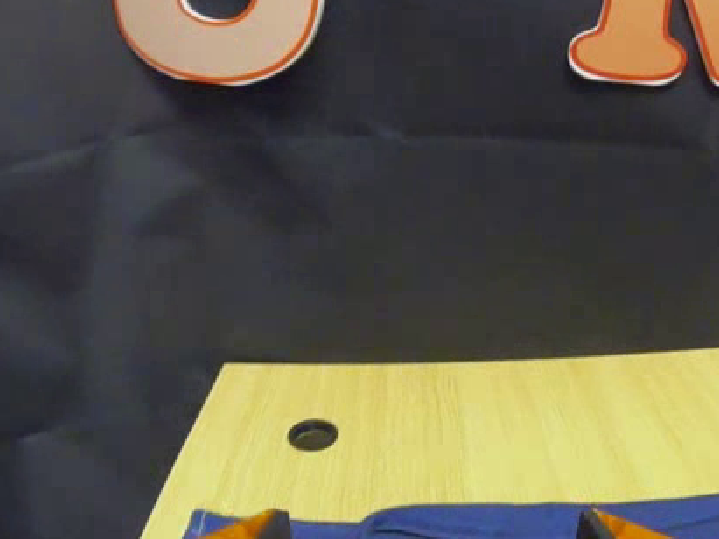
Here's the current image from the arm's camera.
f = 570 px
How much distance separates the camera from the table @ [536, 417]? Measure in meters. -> roughly 0.611 meters
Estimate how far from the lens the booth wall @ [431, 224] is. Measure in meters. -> roughly 0.625 meters
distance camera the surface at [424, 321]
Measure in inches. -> roughly 28.0 inches
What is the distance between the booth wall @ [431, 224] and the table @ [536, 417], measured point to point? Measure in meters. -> roughly 0.284 meters
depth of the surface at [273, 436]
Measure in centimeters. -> roughly 61.2 centimeters
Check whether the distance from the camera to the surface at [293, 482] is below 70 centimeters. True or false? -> true
